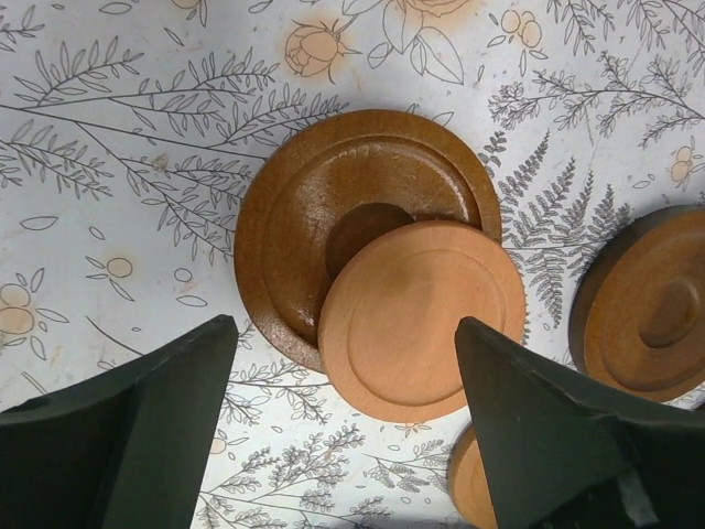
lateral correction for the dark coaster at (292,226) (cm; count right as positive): -2.0
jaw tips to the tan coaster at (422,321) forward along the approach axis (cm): 1.5
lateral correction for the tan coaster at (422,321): right
